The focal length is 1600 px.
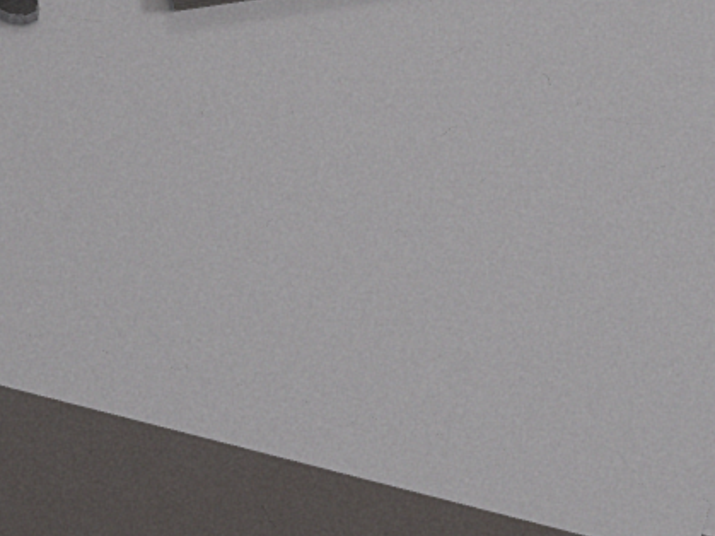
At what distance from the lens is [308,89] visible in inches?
11.03

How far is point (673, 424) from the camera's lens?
0.709 feet

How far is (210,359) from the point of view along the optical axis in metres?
0.230

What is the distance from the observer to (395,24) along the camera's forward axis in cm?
29.5
